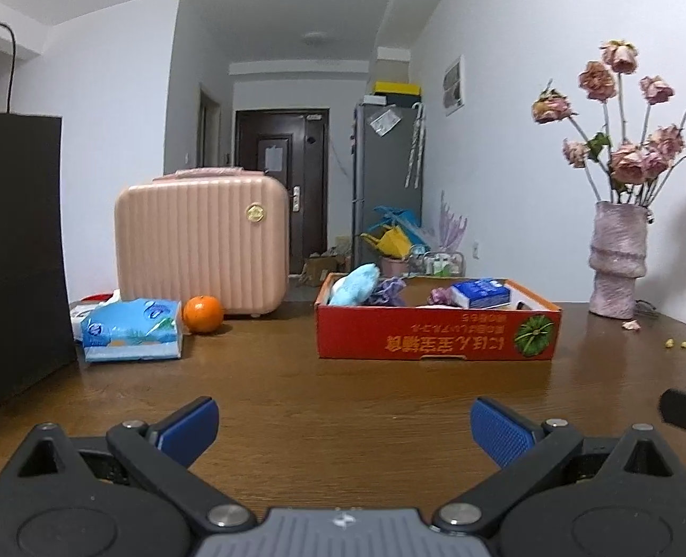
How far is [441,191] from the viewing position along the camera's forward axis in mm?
2670

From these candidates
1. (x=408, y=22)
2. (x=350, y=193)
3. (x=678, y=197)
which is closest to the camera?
(x=678, y=197)

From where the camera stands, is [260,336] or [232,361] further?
[260,336]

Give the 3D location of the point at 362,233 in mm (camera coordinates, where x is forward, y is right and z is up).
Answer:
(3237, 155, 372)

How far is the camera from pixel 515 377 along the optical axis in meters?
0.43

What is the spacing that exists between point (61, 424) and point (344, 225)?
15.643 ft

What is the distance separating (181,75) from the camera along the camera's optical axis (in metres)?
2.72

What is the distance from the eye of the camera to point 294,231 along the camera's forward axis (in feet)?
16.26

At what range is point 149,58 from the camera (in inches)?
94.64

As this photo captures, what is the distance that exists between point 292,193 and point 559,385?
4.69 m

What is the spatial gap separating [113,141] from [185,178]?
2.53 m

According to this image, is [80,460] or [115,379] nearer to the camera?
[80,460]

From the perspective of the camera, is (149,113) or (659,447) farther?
(149,113)

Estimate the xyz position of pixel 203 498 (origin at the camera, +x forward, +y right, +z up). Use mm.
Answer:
(62, -26, -40)

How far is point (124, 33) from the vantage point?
233.2 cm

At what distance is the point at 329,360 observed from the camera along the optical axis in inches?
19.31

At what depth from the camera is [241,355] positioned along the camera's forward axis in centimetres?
50.3

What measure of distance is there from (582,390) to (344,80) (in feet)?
16.13

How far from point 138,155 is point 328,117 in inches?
107.46

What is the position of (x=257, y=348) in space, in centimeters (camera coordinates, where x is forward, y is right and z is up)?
(52.7, -11.7, -9.5)

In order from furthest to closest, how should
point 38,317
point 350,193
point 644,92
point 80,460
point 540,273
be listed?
1. point 350,193
2. point 540,273
3. point 644,92
4. point 38,317
5. point 80,460

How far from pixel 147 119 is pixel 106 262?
1.12 metres

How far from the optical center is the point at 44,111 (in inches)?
93.48
